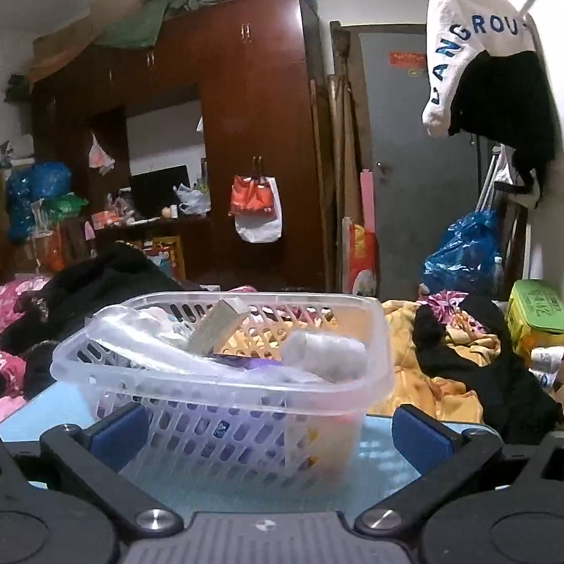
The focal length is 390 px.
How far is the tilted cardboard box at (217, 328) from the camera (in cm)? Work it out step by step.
True size: about 3.1 cm
Opposite edges: (204, 317), (229, 338)
Size in the image = sqrt((229 - 204)^2 + (338 - 317)^2) = 33 px
Distance from the camera = focal length * true size / size in the image = 390 * 3.1 / 33 = 36.6 cm
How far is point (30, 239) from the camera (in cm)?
280.0
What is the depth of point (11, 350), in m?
1.15
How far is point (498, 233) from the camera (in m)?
1.49
